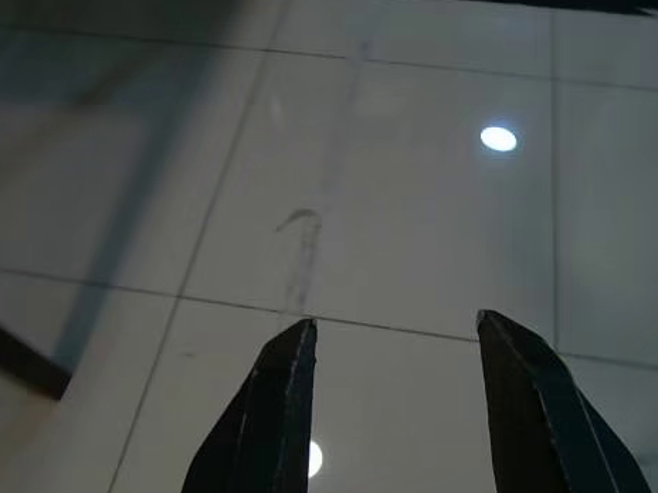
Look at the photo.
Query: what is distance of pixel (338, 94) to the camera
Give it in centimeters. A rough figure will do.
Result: Somewhere near 106cm.
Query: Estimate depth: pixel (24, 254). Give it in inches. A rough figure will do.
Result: Estimated at 36in.
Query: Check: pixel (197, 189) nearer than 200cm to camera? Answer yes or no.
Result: yes
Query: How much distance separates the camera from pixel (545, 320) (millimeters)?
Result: 821mm from the camera.
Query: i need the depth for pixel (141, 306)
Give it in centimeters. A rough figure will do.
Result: About 87cm from the camera.
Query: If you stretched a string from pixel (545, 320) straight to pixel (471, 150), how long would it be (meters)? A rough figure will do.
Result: Around 0.32m, point to point.
